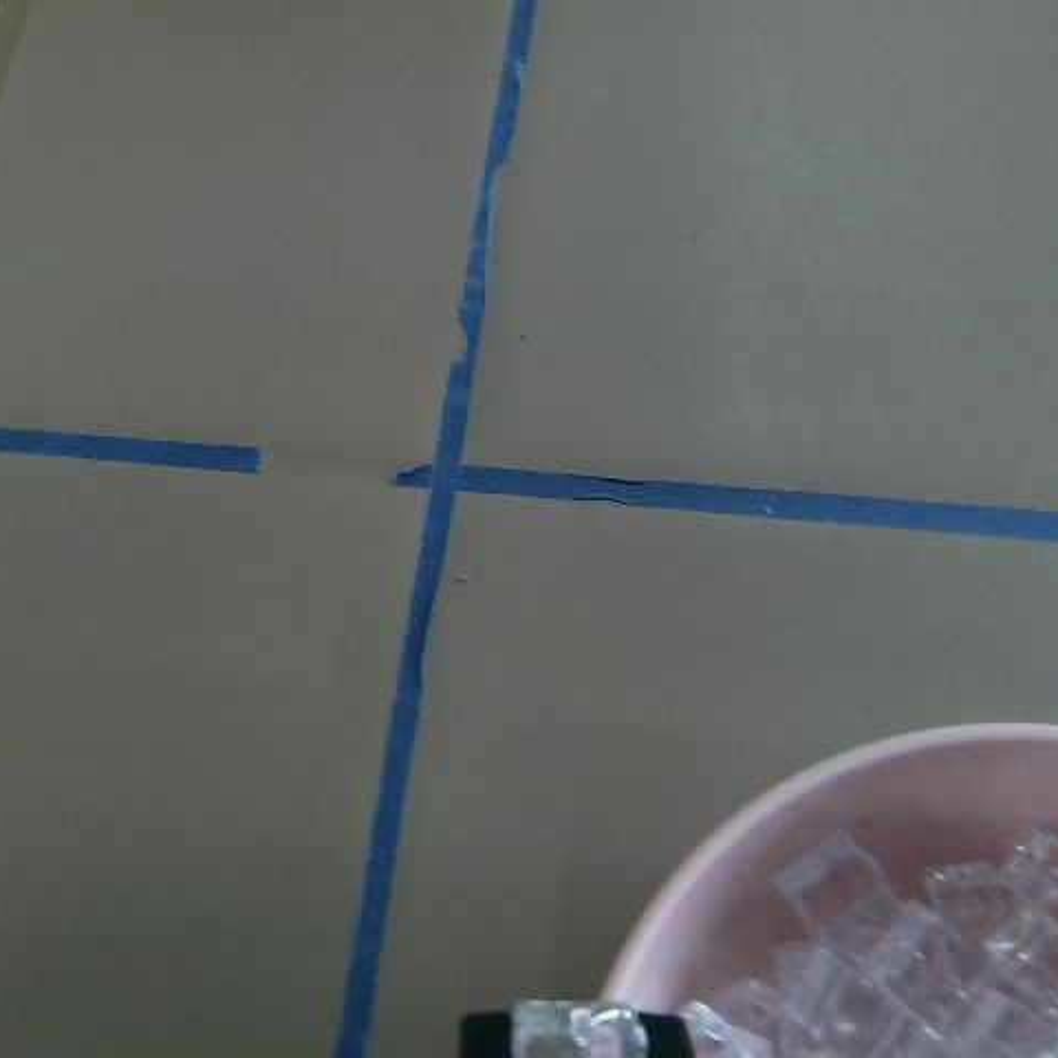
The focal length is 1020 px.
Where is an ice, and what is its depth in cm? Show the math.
Location: (973, 898)
Edge pixels: (944, 918), (992, 869)
Apparent span = √((992 − 944)² + (918 − 869)²) = 69 px
Real span ≈ 1.8 cm
Depth = focal length × real span ÷ apparent span = 1020 × 1.8 ÷ 69 = 26.6 cm
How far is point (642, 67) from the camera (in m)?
0.408
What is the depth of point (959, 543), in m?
0.332
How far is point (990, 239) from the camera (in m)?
0.362
